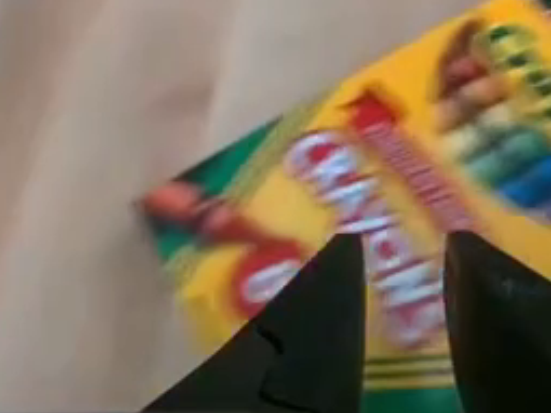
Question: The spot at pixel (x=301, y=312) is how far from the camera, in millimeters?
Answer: 79

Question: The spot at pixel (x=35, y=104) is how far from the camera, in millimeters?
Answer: 196

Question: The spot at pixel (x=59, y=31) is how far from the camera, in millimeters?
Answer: 209

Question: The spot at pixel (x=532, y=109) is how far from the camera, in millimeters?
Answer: 134

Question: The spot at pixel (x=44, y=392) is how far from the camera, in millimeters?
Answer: 152

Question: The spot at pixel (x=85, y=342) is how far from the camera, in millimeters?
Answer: 155

